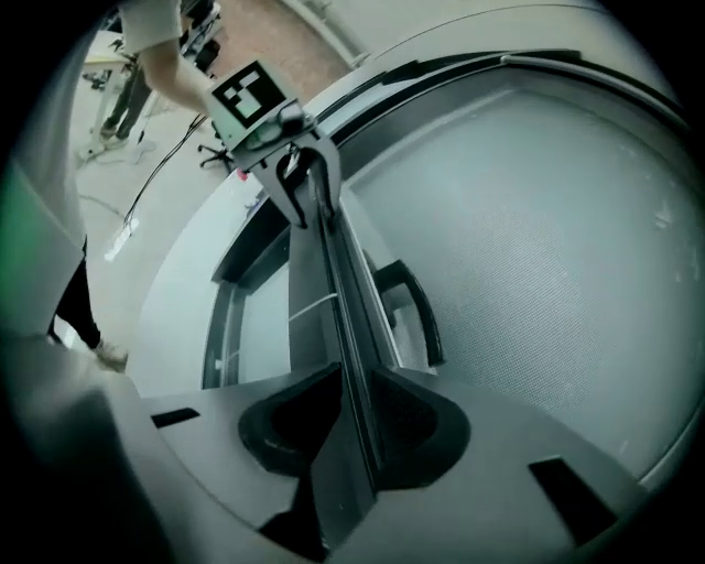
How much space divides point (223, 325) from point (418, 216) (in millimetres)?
812

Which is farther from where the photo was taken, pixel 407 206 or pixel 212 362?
pixel 212 362

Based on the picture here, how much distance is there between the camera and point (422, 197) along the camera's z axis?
0.264 meters

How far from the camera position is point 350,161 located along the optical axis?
39.8 centimetres

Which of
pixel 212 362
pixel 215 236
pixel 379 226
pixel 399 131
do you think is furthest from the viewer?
pixel 215 236

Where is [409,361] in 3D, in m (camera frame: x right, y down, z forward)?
(0.062, 0.092, 0.177)

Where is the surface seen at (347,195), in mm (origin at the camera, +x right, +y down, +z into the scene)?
(-20, -221, 393)

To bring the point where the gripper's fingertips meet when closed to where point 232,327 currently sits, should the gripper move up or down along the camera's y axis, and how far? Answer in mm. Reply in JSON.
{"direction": "down", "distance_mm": 142}

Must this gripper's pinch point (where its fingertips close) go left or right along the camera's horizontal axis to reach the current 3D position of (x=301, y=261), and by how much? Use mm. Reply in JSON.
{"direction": "left", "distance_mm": 76}

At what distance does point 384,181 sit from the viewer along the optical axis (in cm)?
34.5

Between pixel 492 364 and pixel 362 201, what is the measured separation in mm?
374

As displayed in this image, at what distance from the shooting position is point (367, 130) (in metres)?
0.343

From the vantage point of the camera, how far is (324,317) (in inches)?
6.61

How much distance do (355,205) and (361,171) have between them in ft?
0.468

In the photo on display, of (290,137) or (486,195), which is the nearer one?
(290,137)

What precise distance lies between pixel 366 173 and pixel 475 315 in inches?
16.71

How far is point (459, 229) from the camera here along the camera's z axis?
0.671ft

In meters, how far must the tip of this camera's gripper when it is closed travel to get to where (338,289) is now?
0.077

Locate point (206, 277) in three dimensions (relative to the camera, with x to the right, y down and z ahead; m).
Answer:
(-0.692, -0.026, 0.622)

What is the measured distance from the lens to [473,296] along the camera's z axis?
167 millimetres

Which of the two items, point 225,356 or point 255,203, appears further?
point 255,203

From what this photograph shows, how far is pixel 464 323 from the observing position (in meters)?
0.162

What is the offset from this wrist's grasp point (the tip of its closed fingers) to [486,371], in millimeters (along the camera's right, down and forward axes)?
(139, 37, 24)

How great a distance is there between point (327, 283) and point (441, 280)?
140mm

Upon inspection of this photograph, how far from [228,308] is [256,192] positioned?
0.888 metres

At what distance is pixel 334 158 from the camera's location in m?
0.181

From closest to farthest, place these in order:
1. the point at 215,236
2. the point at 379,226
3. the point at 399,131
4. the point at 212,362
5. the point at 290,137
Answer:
the point at 290,137
the point at 379,226
the point at 399,131
the point at 212,362
the point at 215,236
